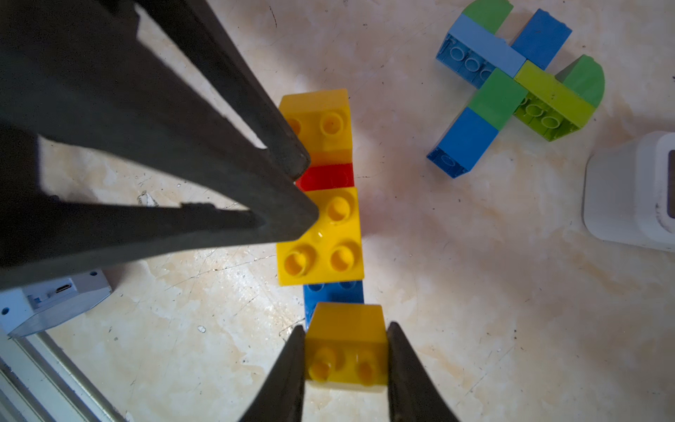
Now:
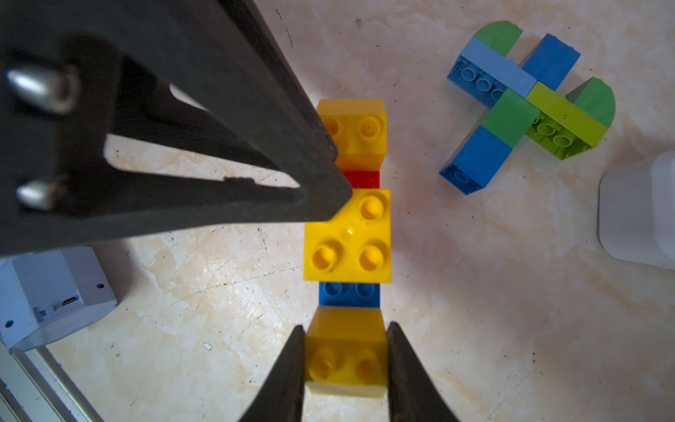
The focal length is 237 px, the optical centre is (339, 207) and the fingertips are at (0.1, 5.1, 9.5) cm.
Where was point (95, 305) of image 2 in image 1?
[89, 292]
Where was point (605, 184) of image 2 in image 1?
[591, 166]
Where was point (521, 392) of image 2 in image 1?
[502, 367]
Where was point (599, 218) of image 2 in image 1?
[584, 199]
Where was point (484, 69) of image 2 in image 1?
[472, 48]
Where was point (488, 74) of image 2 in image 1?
[476, 53]
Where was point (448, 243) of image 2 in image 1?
[435, 226]
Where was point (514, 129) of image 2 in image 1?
[501, 110]
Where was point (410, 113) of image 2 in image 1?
[398, 95]
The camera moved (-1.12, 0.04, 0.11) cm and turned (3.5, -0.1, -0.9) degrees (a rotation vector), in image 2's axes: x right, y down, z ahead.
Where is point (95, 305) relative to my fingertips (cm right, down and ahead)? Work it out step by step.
Match in image 1: (89, 292)
Lens distortion: small
With the camera's turn undone = (89, 292) rotated by (-3.5, 0.1, 0.9) degrees = (83, 304)
Parallax in x = 83 - 95 = -12 px
Pixels from centre = 83 - 339 = -256 px
Depth = (focal length * move right - pixels from centre * move ahead) / parallax = (237 * (-1.12) - (-256) * 0.11) / (-12) = (-265.44 - (-28.16)) / (-12) = -237.28 / (-12) = 19.8 cm
Right of the camera ~ -20.6 cm
Down from the camera ~ 7.7 cm
From the fingertips = (right, down, depth) - fingertips = (-20.6, 7.7, 19.8) - (0.1, 5.1, 9.5) = (-20.7, 2.6, 10.3) cm
Between the fingers? no
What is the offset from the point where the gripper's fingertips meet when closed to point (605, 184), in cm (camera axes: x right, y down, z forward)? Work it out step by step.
Match in image 1: (591, 166)
Lens distortion: small
With the camera's turn undone = (591, 166) rotated by (-3.5, 0.1, 0.9) degrees = (590, 185)
Parallax in x = 590 - 605 = -15 px
Pixels from centre = 590 - 339 = 251 px
Depth = (focal length * move right - pixels from centre * move ahead) / parallax = (237 * (-1.12) - 251 * 0.11) / (-15) = (-265.44 - 27.61) / (-15) = -293.05 / (-15) = 19.5 cm
Right of the camera ~ 22.0 cm
Down from the camera ~ -1.7 cm
From the fingertips = (right, down, depth) - fingertips = (22.0, -1.7, 19.5) - (0.1, 5.1, 9.5) = (21.9, -6.8, 10.0) cm
Between the fingers? no
